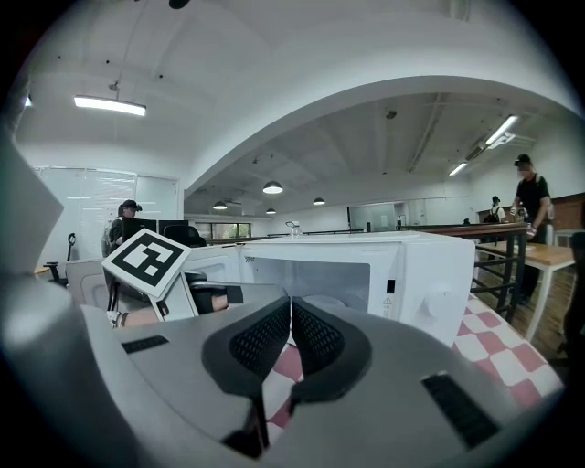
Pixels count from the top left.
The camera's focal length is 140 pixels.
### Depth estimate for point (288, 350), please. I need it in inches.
10.4 inches

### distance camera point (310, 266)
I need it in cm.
52.0 centimetres

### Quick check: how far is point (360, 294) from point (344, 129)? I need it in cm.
370.7 centimetres

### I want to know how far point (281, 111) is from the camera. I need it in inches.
44.5 inches

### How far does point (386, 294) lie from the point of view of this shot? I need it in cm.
17.6 centimetres

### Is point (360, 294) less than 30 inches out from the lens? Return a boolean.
true

